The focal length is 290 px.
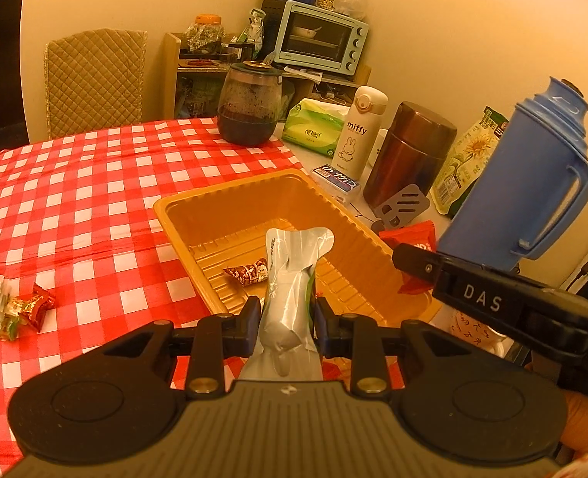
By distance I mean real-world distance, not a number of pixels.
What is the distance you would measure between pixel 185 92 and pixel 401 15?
105.6 centimetres

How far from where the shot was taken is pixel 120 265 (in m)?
0.290

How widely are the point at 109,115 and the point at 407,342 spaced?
1241 mm

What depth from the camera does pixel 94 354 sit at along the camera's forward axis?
62mm

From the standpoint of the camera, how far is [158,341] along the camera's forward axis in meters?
0.079

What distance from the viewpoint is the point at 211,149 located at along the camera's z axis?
52.4 centimetres

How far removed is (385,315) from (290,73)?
1071 millimetres

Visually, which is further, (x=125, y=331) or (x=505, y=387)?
(x=125, y=331)

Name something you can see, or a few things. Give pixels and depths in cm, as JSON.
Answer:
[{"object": "red-and-white checked tablecloth", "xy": [84, 190], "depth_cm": 35.7}, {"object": "silver foil pouch", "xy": [292, 293], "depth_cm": 14.6}, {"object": "yellow tray", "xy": [203, 197], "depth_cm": 32.0}]

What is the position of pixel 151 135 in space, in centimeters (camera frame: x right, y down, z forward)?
(-29.8, -21.6, 52.1)

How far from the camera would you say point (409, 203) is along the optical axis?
1.338 ft

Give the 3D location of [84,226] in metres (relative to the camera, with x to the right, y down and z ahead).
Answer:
(-0.282, -0.015, 0.312)

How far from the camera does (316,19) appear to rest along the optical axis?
97.5 cm

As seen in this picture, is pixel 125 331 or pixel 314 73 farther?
pixel 314 73

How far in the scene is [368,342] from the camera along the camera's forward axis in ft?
0.270

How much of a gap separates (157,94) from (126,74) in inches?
11.29

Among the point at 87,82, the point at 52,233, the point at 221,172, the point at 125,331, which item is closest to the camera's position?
the point at 125,331

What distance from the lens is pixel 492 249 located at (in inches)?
12.51
